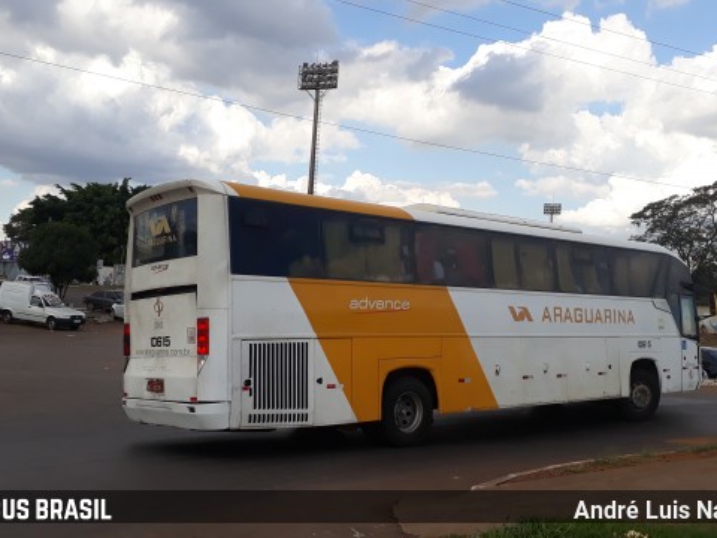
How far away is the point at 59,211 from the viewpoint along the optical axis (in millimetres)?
68009

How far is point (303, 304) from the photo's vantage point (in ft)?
36.2

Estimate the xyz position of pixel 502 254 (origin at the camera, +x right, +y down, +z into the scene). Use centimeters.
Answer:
(238, -23, 1372)

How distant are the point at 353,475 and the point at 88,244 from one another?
44.7 metres

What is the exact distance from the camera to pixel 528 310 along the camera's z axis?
1396 cm

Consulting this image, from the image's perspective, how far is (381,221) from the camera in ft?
39.5

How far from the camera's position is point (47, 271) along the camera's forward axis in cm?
5048

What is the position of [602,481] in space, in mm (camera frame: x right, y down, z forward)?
(2610, 2275, 8861)

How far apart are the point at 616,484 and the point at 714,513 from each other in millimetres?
1367

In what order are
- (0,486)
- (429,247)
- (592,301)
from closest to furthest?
(0,486) → (429,247) → (592,301)

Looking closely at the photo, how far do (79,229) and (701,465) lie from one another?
4685 centimetres

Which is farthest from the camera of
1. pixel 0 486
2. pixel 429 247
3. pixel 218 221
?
pixel 429 247

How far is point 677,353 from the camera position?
55.7ft

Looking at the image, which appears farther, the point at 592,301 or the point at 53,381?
the point at 53,381

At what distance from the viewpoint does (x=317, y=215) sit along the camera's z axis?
1132 centimetres

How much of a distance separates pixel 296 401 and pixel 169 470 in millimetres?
1860

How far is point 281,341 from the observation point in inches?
425

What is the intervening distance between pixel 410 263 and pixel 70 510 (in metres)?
6.20

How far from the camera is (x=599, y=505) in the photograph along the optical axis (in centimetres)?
762

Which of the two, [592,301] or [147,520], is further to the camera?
[592,301]

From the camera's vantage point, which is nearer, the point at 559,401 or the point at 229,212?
the point at 229,212

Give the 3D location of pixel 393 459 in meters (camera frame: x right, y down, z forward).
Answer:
(0.47, 2.53, 11.03)

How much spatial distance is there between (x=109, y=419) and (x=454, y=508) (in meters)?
8.23
